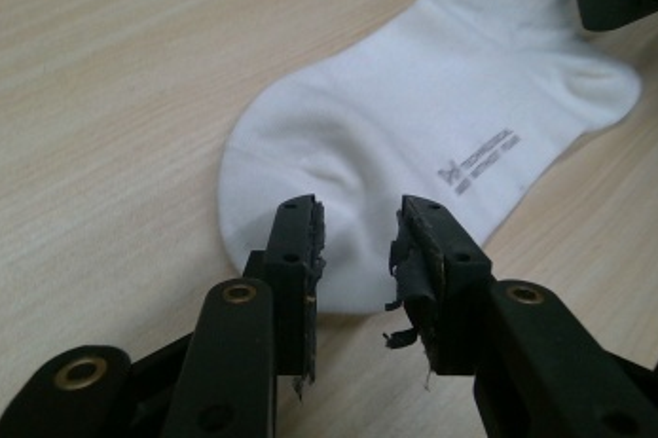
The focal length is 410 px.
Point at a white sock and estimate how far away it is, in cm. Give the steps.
Location: (440, 112)
Opposite edges: (354, 47), (483, 241)
Size in pixels = √((483 - 354)² + (241 - 47)²) = 233 px
Real size ≈ 8.5 cm
Depth = focal length · real size / size in pixels = 410 · 8.5 / 233 = 15.0 cm
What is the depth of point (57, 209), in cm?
10.8
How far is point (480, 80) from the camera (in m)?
0.164
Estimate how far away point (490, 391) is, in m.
0.069
